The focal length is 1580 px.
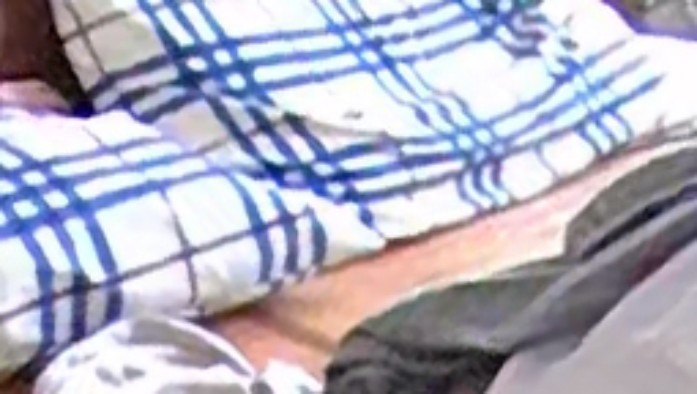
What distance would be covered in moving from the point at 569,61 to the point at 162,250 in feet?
1.959

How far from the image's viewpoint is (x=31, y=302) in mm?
1071

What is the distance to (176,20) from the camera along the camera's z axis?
144.3 cm

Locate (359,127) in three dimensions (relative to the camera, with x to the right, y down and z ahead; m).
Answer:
(0.009, -0.062, 1.419)

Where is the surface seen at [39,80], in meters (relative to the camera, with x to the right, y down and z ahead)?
(-0.284, -0.107, 1.433)

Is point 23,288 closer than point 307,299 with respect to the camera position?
Yes

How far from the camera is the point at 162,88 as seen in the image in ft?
4.550

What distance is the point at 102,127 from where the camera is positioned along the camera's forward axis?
4.225ft

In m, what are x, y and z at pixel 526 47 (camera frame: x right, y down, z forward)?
(0.176, -0.149, 1.598)

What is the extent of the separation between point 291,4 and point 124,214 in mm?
445

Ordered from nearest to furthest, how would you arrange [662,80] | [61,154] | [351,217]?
[61,154] < [351,217] < [662,80]

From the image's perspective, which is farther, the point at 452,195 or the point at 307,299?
the point at 452,195

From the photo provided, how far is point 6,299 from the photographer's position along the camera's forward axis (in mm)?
1061

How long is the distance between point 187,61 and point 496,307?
65.9 cm

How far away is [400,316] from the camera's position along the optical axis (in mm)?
847

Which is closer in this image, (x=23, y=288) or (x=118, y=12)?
(x=23, y=288)

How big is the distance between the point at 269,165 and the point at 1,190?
1.018ft

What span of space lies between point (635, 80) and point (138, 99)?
52.6 centimetres

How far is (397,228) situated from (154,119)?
0.236m

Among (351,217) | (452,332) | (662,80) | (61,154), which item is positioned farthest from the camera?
(662,80)

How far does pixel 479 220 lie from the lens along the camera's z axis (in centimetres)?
145.2

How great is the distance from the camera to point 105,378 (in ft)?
3.383

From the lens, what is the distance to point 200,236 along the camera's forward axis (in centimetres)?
117.3
